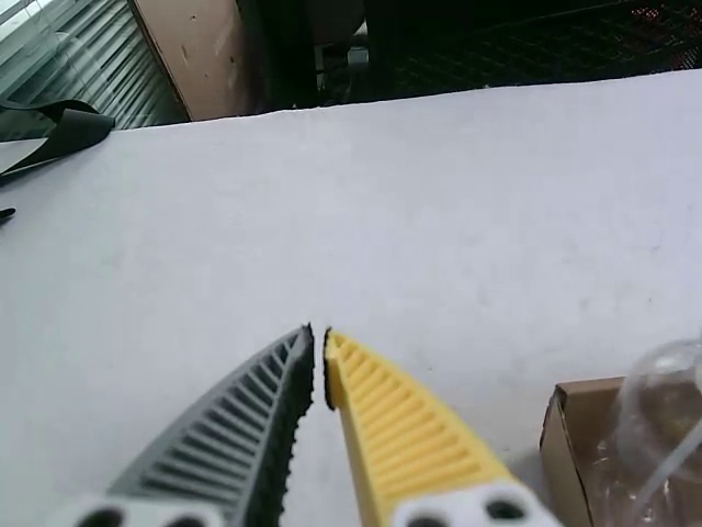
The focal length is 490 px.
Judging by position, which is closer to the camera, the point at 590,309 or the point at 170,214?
the point at 590,309

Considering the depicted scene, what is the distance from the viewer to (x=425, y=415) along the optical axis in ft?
0.320

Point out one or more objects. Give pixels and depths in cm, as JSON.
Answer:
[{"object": "brown panel", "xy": [203, 56], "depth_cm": 113.4}]

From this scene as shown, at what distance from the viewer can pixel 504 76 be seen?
26.44 inches

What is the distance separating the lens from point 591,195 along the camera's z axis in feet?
0.988

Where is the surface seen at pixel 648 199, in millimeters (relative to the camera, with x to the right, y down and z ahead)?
(174, -39, 289)

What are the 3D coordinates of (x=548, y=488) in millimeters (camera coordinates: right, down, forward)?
(80, 88, 199)

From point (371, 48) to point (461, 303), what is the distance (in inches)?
18.76

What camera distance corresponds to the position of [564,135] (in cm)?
34.5

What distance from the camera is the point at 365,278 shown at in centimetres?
29.5

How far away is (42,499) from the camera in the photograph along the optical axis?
0.787ft

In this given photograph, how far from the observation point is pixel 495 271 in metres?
0.278

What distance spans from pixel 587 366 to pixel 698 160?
0.165 m

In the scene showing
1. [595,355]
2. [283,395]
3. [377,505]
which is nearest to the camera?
[377,505]

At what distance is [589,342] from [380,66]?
51.8 centimetres

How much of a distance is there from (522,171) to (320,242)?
142 millimetres

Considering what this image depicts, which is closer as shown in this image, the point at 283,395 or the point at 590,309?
the point at 283,395

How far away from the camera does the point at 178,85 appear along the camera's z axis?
3.393 feet
